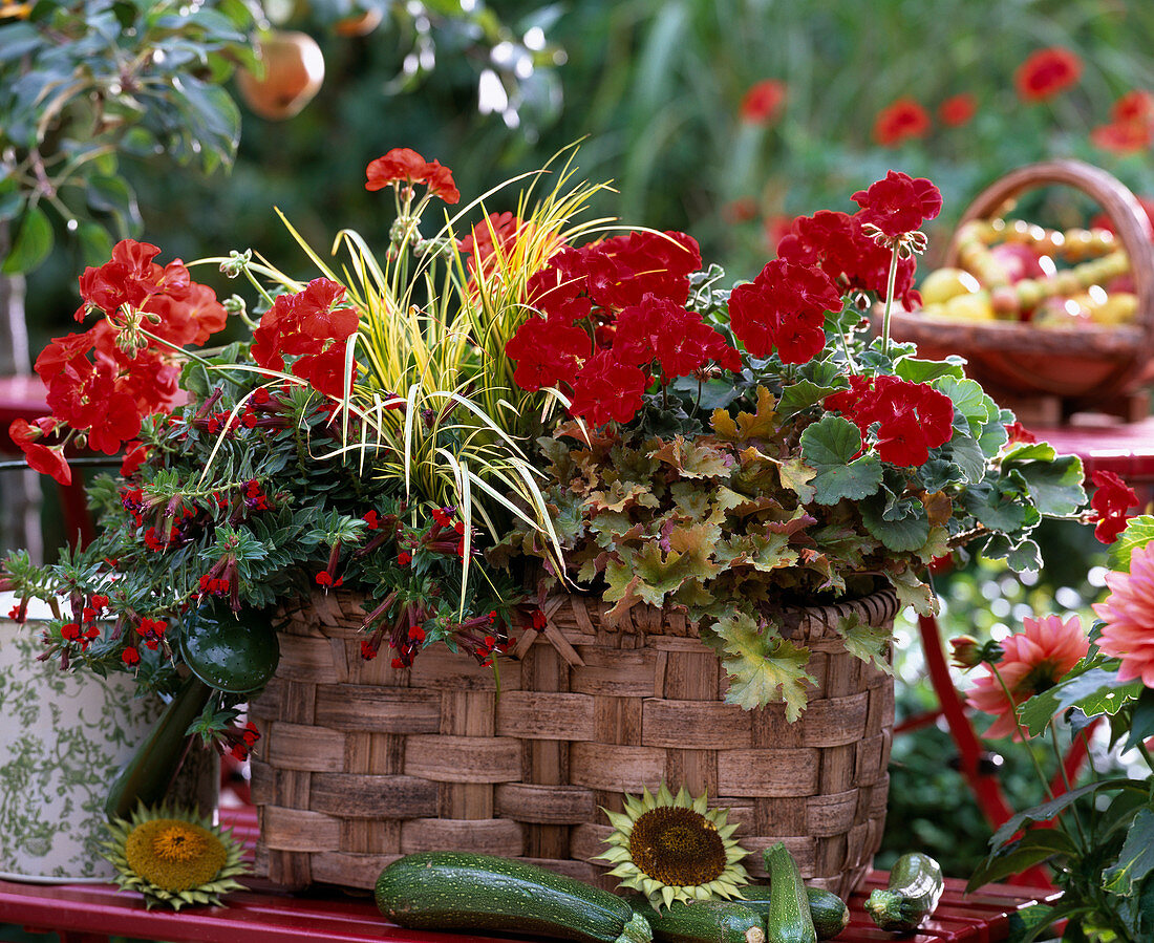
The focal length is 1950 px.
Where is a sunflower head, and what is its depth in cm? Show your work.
Location: (674, 849)
Edges: (601, 811), (748, 875)
Size in pixels = sqrt((748 - 601)**2 + (875 - 811)**2) = 160 px
Actual size ~ 10.7 cm
Depth = focal length * actual size / size in pixels = 1950 * 10.7 / 160 = 130.4 cm
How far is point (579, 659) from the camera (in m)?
1.31
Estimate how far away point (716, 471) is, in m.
1.26
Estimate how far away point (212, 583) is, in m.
1.24
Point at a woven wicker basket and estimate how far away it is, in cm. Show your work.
Location: (558, 745)
Edges: (254, 758), (887, 740)
Size in pixels = sqrt((887 - 254)**2 + (758 - 740)**2) = 633 px
Actual size ~ 43.3 cm
Depth = focal length * actual size / size in pixels = 1950 * 43.3 / 633 = 133.4 cm
